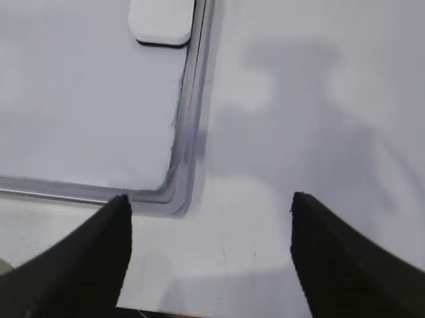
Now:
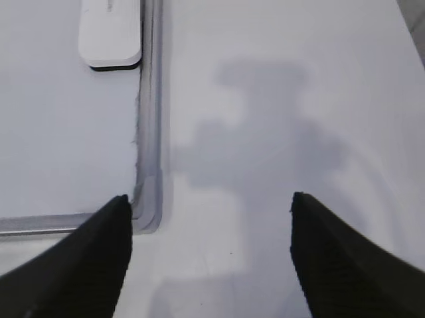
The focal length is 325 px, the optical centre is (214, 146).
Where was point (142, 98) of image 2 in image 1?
[185, 80]
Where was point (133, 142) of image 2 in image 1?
[171, 125]
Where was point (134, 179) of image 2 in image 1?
[168, 162]
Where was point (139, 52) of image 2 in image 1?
[188, 32]
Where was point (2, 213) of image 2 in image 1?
[38, 176]
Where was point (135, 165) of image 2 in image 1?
[171, 148]
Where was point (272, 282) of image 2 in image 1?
[291, 286]
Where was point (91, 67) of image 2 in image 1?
[138, 41]
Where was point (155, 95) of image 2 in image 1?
[199, 79]
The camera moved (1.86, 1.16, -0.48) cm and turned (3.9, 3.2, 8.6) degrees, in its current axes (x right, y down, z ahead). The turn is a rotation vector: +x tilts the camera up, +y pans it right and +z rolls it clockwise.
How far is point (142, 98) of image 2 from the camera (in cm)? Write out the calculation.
Match in image 1: (185, 80)
Lens distortion: small
Corrected for the turn = (185, 80) rotated by (-3.9, -3.2, -8.6) degrees = (159, 109)
Disparity in x = 159 - 142 = 17 px
Pixels from centre = 159 - 214 = -55 px
Depth = (focal length * move right - pixels from centre * move ahead) / disparity = (325 * 1.86 - (-55) * (-0.48)) / 17 = (604.5 - 26.4) / 17 = 578.1 / 17 = 34.0 cm
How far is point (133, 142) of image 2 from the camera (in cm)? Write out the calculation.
Match in image 1: (171, 125)
Lens distortion: small
Corrected for the turn = (171, 125) rotated by (-3.9, -3.2, -8.6) degrees = (151, 155)
Disparity in x = 151 - 133 = 18 px
Pixels from centre = 151 - 214 = -63 px
Depth = (focal length * move right - pixels from centre * move ahead) / disparity = (325 * 1.86 - (-63) * (-0.48)) / 18 = (604.5 - 30.24) / 18 = 574.26 / 18 = 31.9 cm
